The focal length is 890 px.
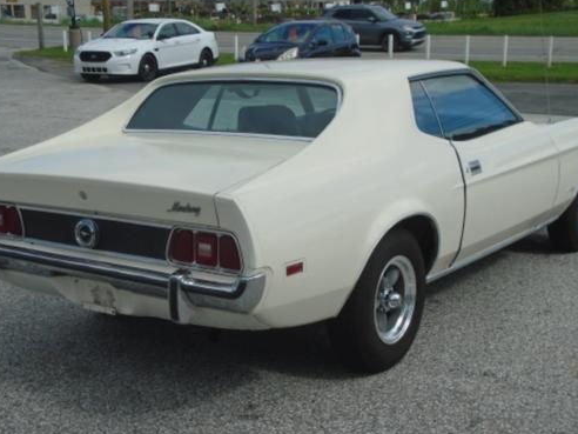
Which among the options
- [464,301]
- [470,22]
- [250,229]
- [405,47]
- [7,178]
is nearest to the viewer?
[250,229]

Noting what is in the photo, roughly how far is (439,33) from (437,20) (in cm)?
1855

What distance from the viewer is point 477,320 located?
5131mm

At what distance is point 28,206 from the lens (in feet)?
13.6

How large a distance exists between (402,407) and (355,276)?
619 mm

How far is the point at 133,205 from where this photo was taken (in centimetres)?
377

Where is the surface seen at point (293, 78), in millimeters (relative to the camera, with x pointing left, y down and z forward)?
(-22, -751, 4840)

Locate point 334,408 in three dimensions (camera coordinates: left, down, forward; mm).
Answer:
(-202, 857, 3972)

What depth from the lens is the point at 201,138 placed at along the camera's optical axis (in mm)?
4799

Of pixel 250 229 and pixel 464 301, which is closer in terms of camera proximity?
pixel 250 229

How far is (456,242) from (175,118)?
1753mm

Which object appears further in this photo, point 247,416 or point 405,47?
point 405,47

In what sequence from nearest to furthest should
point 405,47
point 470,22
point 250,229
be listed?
point 250,229 < point 405,47 < point 470,22

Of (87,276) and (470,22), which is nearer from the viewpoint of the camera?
(87,276)

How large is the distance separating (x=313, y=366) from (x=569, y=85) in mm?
17261

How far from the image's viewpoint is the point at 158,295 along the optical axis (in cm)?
374

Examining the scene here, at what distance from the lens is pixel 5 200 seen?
4217mm

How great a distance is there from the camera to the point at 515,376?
14.1ft

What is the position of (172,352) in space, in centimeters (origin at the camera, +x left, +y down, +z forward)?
(62, 71, 468)

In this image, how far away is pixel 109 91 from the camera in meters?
19.8

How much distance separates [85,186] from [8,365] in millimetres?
1219

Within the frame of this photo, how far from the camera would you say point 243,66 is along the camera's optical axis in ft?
17.6

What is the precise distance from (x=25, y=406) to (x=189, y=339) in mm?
1084
